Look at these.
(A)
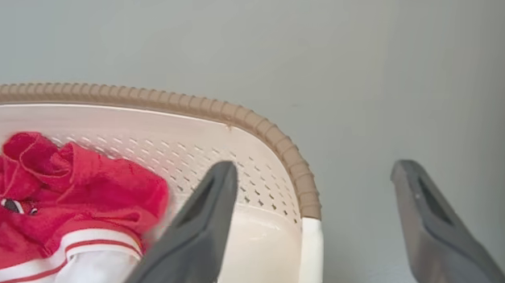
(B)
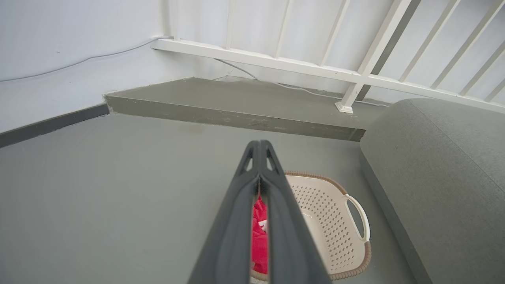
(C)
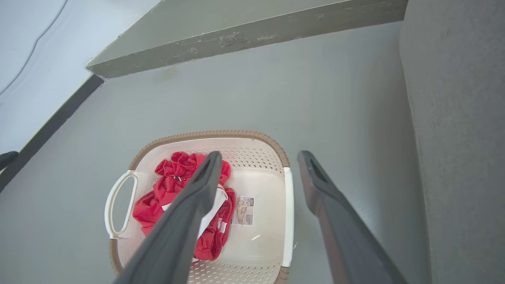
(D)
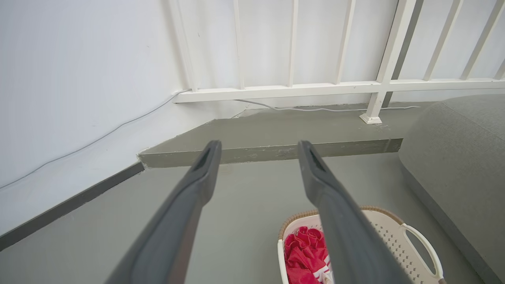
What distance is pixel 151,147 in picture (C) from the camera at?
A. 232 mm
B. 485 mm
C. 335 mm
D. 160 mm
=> C.
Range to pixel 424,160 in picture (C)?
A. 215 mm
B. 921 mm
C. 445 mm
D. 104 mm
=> A.
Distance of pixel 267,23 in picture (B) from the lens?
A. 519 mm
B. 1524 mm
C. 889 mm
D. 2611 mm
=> C.
